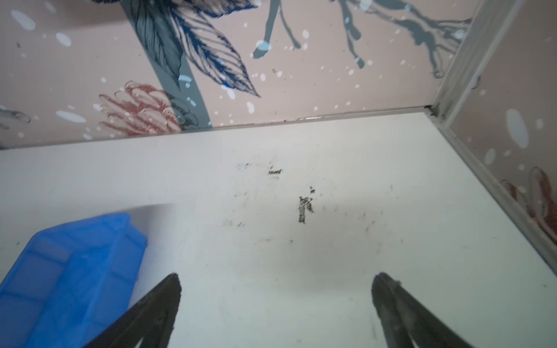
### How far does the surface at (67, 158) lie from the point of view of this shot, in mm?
480

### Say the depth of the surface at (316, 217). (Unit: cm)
30.7

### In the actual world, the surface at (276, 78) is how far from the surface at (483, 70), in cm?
40.6

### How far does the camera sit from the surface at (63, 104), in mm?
495

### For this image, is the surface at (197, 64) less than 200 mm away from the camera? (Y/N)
N

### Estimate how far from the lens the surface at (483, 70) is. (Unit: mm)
374

